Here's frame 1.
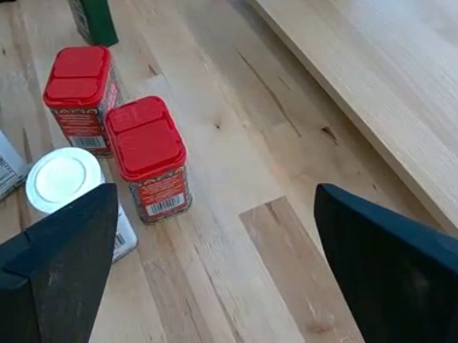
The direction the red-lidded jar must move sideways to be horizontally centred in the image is right.
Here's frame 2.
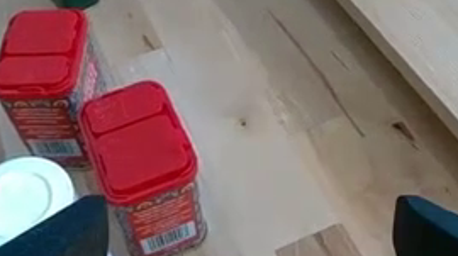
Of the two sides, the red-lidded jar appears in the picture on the left.
